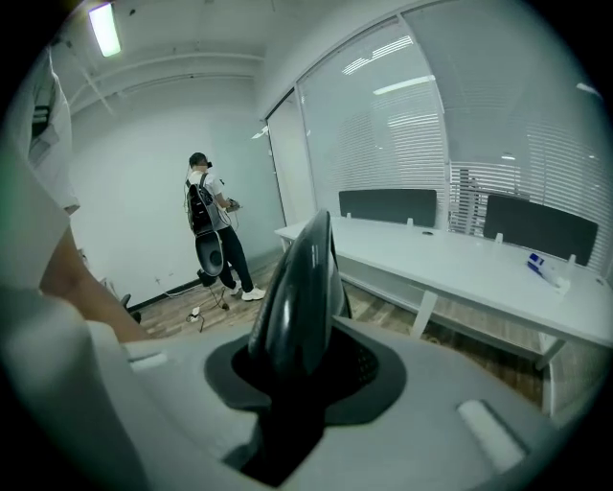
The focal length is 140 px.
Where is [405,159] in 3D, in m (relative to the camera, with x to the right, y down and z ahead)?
(0.643, -0.559, 0.754)

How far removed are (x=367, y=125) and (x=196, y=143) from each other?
2.273 meters

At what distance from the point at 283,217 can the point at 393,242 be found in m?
2.103

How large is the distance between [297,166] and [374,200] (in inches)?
44.78

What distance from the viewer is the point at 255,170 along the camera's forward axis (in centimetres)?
213.3

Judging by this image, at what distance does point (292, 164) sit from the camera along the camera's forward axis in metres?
1.748

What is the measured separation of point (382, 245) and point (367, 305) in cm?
81.3

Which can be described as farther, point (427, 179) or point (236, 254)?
point (236, 254)

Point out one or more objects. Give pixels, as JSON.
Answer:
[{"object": "glass wall", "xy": [461, 133]}]

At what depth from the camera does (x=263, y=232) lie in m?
2.423

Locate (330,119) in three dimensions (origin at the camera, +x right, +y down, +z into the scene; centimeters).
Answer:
(21.5, -114.5, 106.1)

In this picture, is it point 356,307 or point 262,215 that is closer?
point 356,307

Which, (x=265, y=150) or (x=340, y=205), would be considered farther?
(x=265, y=150)

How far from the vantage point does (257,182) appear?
2.191m

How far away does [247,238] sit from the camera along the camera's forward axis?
7.517ft

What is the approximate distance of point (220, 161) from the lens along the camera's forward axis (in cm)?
182.1

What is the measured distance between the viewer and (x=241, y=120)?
5.959 ft

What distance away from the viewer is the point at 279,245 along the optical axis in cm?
261.7
